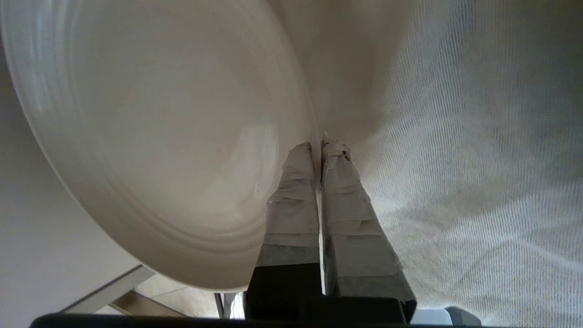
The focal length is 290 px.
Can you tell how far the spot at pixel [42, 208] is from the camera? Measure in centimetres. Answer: 21.2 cm.
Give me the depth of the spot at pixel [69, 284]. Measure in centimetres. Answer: 22.5 cm.
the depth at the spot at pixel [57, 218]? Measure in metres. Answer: 0.219 m.
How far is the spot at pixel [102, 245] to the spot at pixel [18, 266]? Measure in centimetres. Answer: 5.3 cm.
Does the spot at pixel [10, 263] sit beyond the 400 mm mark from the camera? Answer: No.
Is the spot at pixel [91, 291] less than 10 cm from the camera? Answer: No.
